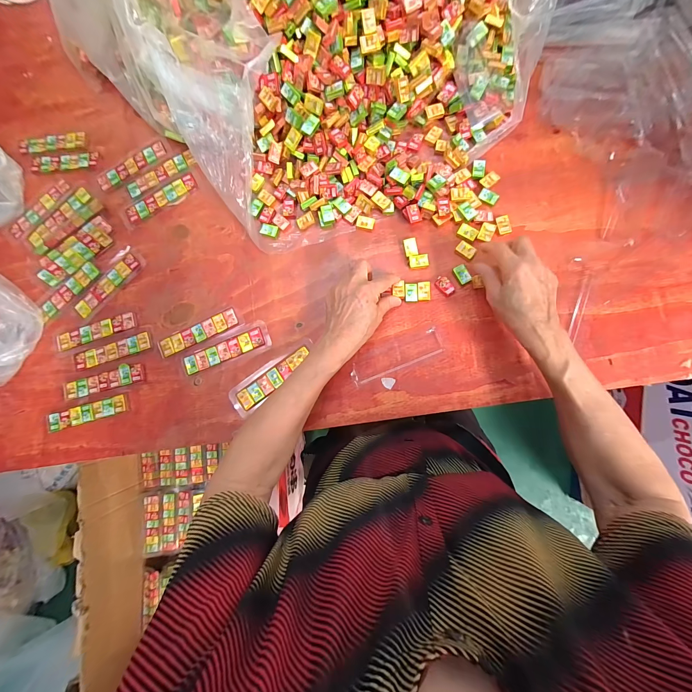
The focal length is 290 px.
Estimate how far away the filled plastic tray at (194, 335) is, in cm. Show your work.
Edges: (159, 351), (235, 315)
Physical size ≈ 12.2 cm
Size in the image = √((235 - 159)² + (351 - 315)²) = 84 px
Distance = focal length × physical size / size in the image = 290 × 12.2 / 84 = 42.1 cm
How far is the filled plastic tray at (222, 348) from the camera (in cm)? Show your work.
Edges: (183, 366), (267, 333)
Physical size ≈ 12.8 cm
Size in the image = √((267 - 183)² + (366 - 333)²) = 90 px
Distance = focal length × physical size / size in the image = 290 × 12.8 / 90 = 41.2 cm
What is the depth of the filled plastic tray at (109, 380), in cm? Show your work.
Edges: (63, 392), (143, 370)
Physical size ≈ 12.1 cm
Size in the image = √((143 - 63)² + (392 - 370)²) = 83 px
Distance = focal length × physical size / size in the image = 290 × 12.1 / 83 = 42.3 cm
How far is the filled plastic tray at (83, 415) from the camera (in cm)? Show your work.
Edges: (46, 424), (128, 401)
Physical size ≈ 12.2 cm
Size in the image = √((128 - 46)² + (424 - 401)²) = 85 px
Distance = focal length × physical size / size in the image = 290 × 12.2 / 85 = 41.6 cm
